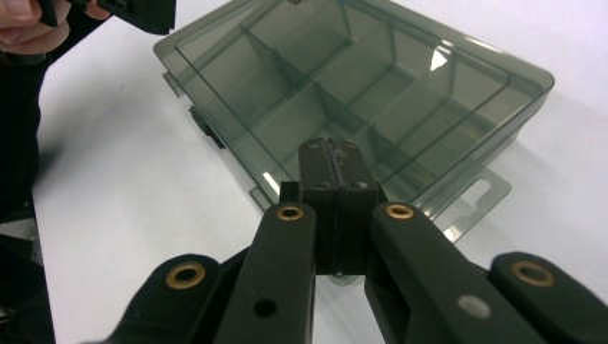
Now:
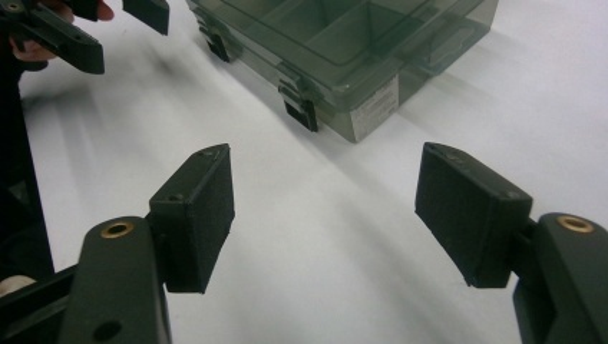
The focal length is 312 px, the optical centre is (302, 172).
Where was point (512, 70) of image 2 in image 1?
[538, 206]
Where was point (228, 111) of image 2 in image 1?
[222, 211]
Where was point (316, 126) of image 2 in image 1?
hidden
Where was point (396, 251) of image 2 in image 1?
out of view
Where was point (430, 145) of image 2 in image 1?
on the gripper
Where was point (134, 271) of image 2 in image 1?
on the gripper
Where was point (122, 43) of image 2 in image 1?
[119, 96]
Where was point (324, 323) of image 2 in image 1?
out of view
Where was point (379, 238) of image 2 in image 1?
out of view
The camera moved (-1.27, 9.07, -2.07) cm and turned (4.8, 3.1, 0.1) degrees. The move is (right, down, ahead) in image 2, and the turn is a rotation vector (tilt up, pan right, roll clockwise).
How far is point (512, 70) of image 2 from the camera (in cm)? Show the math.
Match in image 1: (538, 206)
Lens distortion: small
With the camera's turn undone = (538, 206) rotated by (-4.8, -3.1, -0.1) degrees = (515, 231)
Shift in y = 231 - 70 = 161 px
Pixels from centre = 231 - 172 = 59 px
Depth = (focal length * move down - pixels from centre * move ahead) / shift = (312 * 9.07 - 59 * (-2.07)) / 161 = (2829.84 - (-122.13)) / 161 = 2951.97 / 161 = 18.3 cm
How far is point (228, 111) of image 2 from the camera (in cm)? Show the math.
Match in image 1: (222, 211)
Lens distortion: small
With the camera's turn undone = (222, 211) rotated by (-4.8, -3.1, -0.1) degrees = (203, 239)
Shift in y = 239 - 111 = 128 px
Pixels from centre = 239 - 172 = 67 px
Depth = (focal length * move down - pixels from centre * move ahead) / shift = (312 * 9.07 - 67 * (-2.07)) / 128 = (2829.84 - (-138.69)) / 128 = 2968.53 / 128 = 23.2 cm
